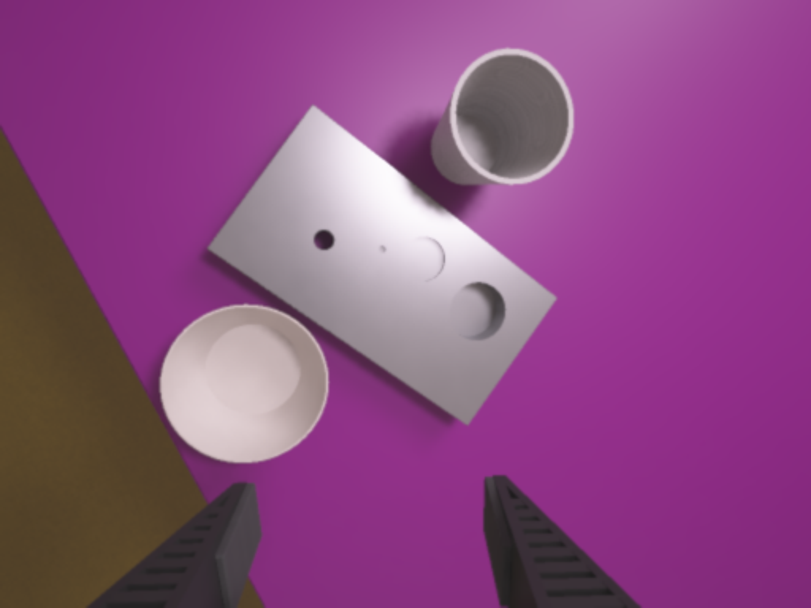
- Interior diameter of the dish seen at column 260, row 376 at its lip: 3.8 in
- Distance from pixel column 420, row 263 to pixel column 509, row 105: 4.7 in
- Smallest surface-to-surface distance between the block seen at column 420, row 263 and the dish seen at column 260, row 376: 0.4 in
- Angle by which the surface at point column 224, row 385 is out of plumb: 90 degrees
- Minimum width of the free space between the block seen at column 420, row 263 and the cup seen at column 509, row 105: 0.8 in
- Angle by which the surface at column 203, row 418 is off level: 67 degrees
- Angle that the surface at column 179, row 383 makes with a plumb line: 22 degrees
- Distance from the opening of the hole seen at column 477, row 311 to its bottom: 0.8 in
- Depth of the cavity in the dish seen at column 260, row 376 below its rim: 1.6 in
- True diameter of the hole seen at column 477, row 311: 1.7 in
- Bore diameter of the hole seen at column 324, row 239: 0.5 in
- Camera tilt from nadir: 13 degrees
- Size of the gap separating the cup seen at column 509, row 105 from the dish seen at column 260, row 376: 5.4 in
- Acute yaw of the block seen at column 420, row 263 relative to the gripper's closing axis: 38 degrees
